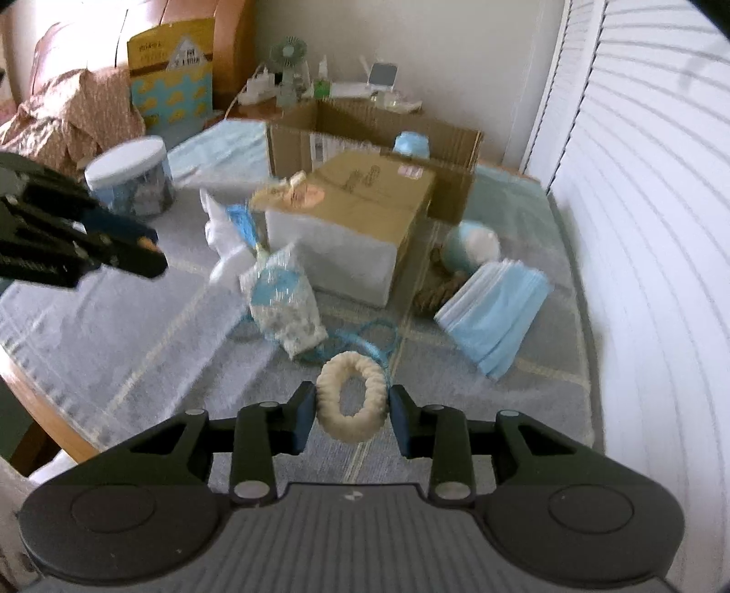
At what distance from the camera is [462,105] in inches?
32.97

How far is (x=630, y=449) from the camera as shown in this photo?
0.507 ft

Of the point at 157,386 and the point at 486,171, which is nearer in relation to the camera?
the point at 157,386

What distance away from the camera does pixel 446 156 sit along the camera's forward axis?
1.300 ft

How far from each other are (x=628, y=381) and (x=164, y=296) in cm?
35.9

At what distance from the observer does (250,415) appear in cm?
8.9

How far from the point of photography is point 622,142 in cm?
23.8

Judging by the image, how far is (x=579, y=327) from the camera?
0.818ft

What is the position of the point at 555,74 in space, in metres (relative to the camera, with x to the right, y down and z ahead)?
(0.523, -0.622, 0.607)

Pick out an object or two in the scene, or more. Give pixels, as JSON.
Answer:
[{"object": "cream fuzzy ring", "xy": [350, 398]}]

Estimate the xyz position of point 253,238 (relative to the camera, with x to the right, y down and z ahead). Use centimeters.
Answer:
(-7.5, -5.7, 24.5)

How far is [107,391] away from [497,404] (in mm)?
259

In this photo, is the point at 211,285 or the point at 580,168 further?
the point at 580,168

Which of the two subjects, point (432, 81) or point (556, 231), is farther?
point (432, 81)

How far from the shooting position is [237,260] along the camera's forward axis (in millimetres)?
232

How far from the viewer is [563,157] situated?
42.2 cm

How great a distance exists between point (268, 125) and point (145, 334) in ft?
0.806

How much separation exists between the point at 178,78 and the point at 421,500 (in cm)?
103.8
